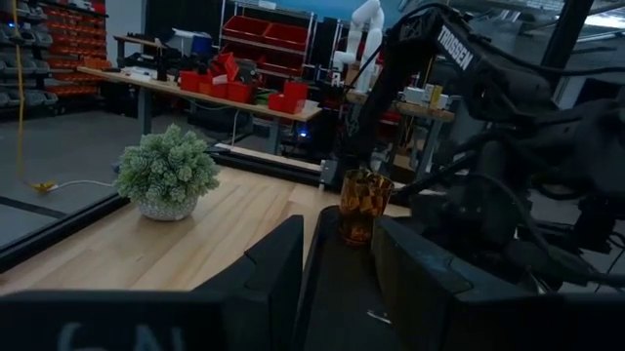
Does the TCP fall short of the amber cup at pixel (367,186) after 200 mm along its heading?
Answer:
Yes.
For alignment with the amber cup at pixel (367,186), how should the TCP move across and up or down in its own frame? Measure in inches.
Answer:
Right: 2.9 in, then down: 5.2 in.
